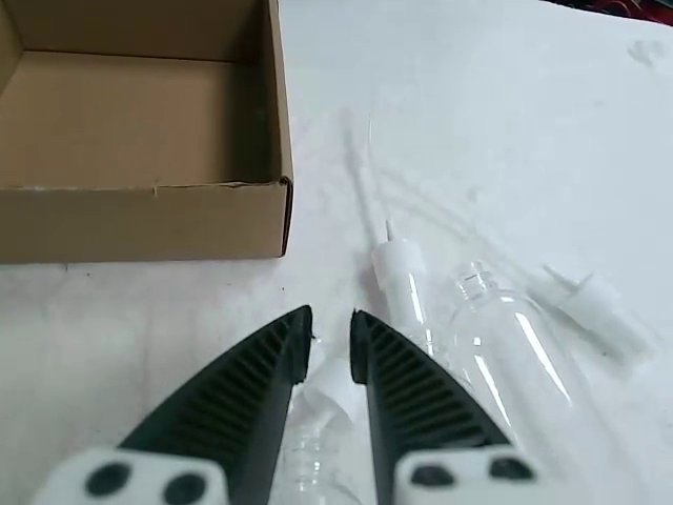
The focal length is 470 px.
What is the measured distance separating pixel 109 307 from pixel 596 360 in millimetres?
213

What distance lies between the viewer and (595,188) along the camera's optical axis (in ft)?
0.926

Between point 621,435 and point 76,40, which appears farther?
point 76,40

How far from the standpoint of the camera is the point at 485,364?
0.205m

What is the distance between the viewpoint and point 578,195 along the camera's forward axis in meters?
0.277

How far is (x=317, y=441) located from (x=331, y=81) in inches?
8.62

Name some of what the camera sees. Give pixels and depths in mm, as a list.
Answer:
- uncapped bottle [505,337]: 214 mm

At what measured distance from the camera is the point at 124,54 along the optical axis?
0.928 ft

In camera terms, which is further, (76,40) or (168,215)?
(76,40)

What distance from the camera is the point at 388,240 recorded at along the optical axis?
0.236 metres

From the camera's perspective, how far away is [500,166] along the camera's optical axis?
0.922 ft

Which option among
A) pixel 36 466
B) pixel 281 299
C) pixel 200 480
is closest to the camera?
pixel 200 480

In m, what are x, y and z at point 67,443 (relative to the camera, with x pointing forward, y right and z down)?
(0.166, -0.097, 0.066)

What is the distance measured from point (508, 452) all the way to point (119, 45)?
0.976 ft

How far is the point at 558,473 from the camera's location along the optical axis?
18.4cm

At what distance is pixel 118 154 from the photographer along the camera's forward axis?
24.1 centimetres

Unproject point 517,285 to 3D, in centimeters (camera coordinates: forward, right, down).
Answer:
(23.3, 8.4, 1.6)

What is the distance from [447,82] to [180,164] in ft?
0.606
